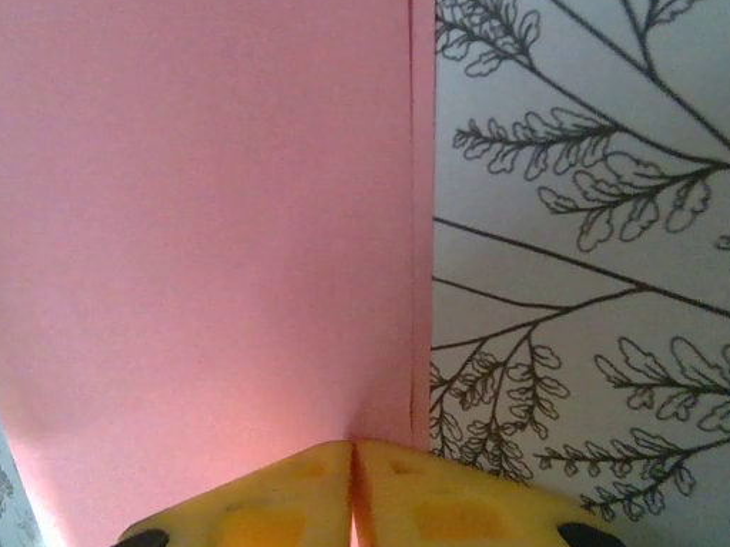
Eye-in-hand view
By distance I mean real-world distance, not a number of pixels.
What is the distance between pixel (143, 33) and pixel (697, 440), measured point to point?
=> 91 millimeters
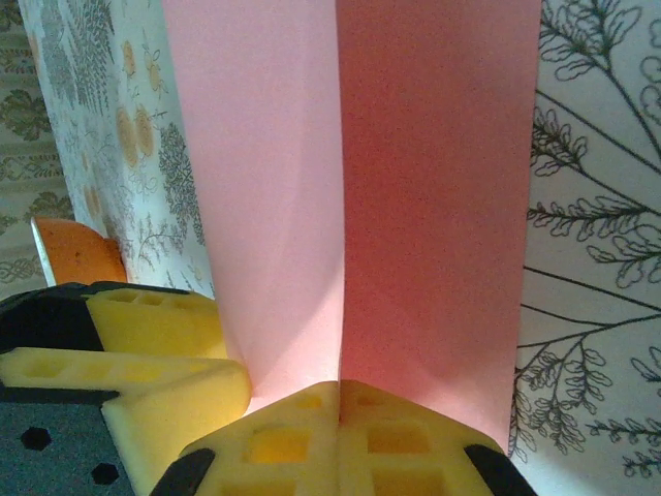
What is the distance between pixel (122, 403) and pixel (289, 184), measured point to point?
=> 66 millimeters
